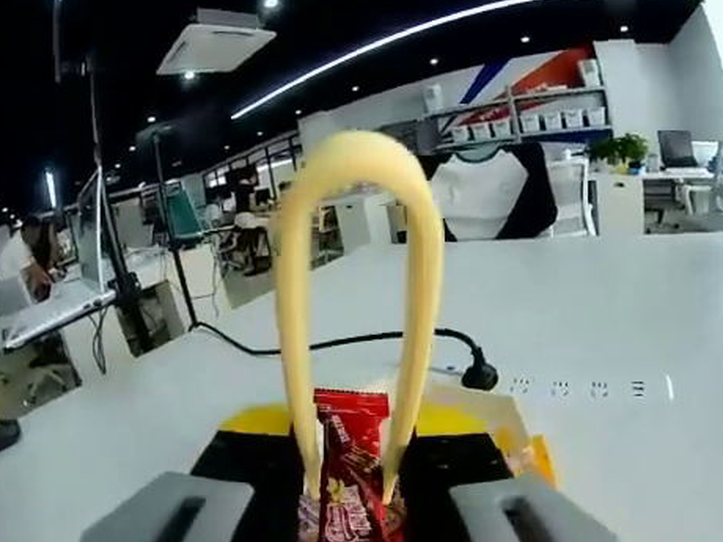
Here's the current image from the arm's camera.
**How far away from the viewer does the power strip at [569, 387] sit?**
About 10.2 in.

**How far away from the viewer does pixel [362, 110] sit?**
About 205.7 in.

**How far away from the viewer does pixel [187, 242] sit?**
About 64.7 in.

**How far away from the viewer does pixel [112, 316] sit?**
About 60.8 in.

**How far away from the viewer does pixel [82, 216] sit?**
About 23.2 in.

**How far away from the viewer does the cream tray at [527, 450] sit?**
About 6.8 in.

